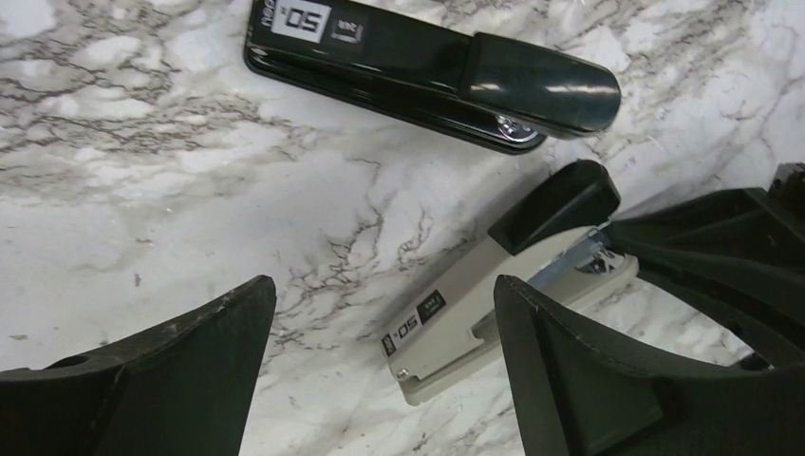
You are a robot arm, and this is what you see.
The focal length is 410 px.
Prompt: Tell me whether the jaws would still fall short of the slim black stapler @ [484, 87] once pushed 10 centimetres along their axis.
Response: nope

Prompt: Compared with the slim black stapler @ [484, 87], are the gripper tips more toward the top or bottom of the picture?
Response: bottom

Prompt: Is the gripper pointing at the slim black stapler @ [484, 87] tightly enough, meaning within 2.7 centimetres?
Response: nope

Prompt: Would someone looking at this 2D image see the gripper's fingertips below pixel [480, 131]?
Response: yep

